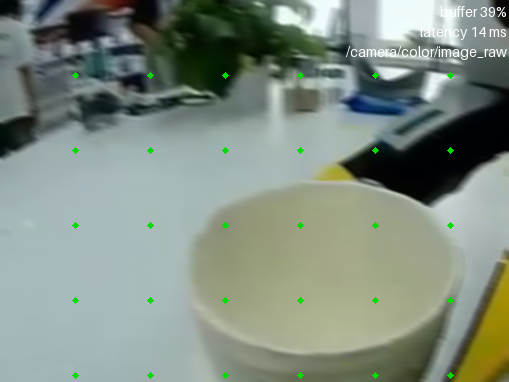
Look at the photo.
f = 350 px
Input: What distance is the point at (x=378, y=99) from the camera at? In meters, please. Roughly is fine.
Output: About 0.70 m
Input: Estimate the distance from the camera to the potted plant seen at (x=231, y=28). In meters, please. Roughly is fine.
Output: About 0.65 m
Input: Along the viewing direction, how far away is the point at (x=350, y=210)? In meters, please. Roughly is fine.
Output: About 0.10 m
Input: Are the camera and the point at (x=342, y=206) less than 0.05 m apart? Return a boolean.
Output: False
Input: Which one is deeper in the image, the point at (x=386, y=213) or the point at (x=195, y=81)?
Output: The point at (x=195, y=81)
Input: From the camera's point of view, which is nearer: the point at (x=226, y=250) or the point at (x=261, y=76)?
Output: The point at (x=226, y=250)
